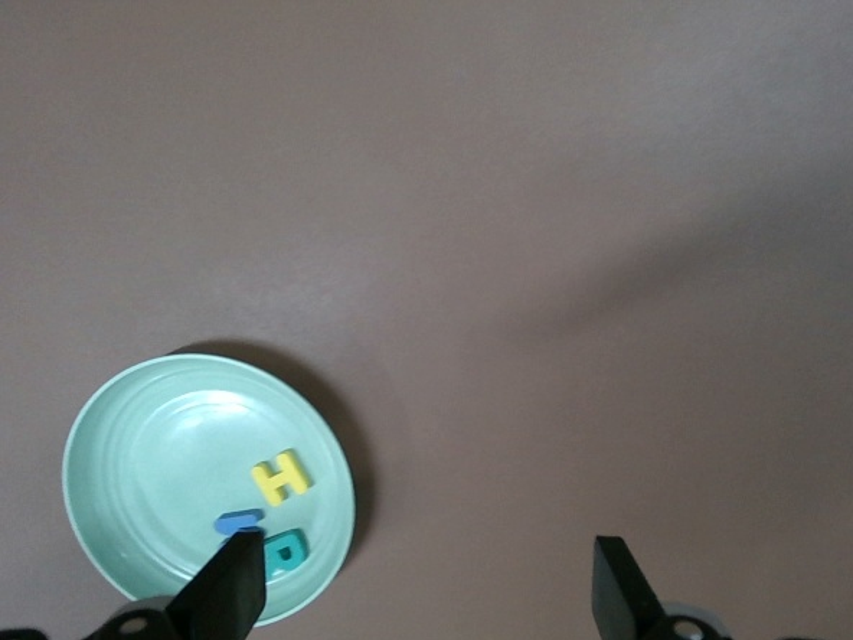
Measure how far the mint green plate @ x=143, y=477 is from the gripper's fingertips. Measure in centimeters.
32.2 cm
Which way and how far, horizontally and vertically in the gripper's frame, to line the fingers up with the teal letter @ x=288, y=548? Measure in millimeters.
left 118 mm; down 100 mm
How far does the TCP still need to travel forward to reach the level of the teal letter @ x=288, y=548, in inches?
9.1 in
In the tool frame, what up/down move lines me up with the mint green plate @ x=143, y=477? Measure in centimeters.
down 4.8 cm
